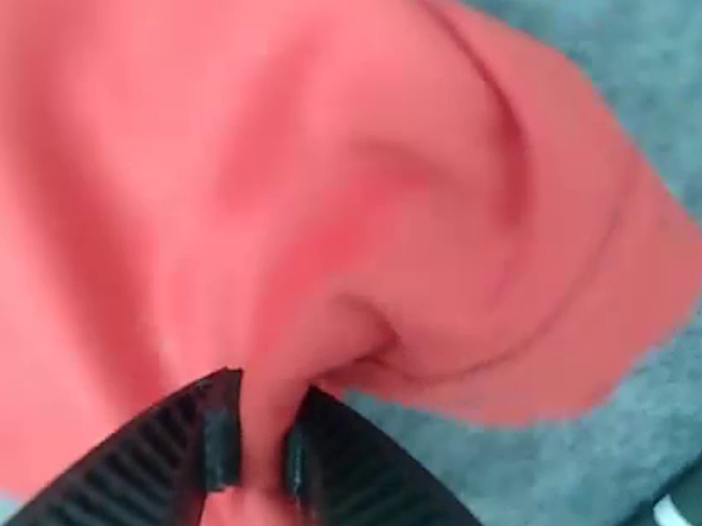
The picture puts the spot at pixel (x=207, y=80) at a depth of 127 mm.
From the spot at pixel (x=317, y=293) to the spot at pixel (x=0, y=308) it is 63 mm.
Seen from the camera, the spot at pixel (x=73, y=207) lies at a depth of 138 mm.
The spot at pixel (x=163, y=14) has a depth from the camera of 124 mm.
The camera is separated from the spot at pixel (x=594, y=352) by 143 mm.
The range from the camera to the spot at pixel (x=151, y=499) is 98 mm.
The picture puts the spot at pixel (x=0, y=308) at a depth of 145 mm.
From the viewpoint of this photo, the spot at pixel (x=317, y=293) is 133 mm away.
